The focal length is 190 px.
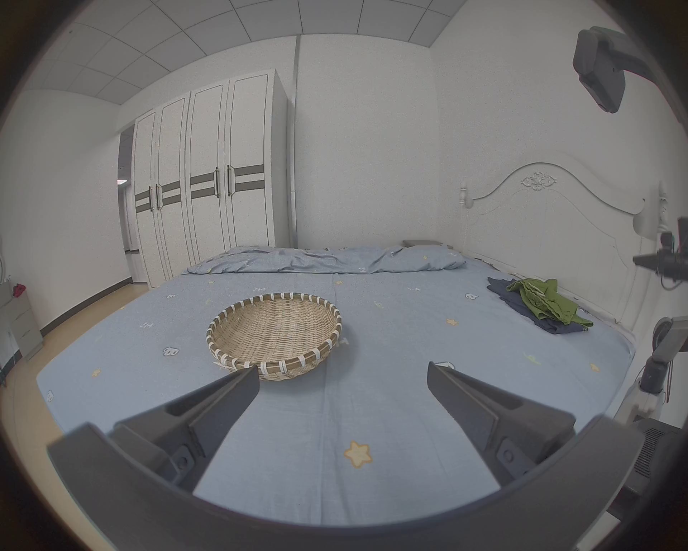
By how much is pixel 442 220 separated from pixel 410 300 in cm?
158.1

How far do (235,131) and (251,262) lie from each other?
3.594 feet

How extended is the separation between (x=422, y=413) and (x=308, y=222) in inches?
73.20

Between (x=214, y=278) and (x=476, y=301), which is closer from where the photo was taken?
(x=476, y=301)

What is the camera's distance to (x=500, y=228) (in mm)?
961

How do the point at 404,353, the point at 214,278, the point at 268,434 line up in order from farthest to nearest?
1. the point at 214,278
2. the point at 404,353
3. the point at 268,434

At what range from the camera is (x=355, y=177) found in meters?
1.738

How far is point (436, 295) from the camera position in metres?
0.645

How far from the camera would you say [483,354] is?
1.117 ft

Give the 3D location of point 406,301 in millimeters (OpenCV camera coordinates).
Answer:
(213, 87, 610)

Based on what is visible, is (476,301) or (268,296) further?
(476,301)

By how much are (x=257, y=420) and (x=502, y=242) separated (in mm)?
1429

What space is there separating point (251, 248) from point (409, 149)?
1796mm

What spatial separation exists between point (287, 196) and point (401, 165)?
1218 millimetres

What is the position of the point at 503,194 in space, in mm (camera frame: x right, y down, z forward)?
(1014, -517, 893)

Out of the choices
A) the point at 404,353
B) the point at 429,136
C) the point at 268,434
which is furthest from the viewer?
the point at 429,136

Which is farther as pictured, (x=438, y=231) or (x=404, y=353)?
(x=438, y=231)

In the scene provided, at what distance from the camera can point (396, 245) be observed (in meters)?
1.963

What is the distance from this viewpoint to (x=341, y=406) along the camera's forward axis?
0.258 metres

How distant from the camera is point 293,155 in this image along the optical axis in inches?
63.59

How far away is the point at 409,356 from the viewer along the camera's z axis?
36.5 cm

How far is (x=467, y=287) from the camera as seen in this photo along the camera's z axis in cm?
71.7

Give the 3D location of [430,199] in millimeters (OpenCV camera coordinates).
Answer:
(946, -832, 1838)
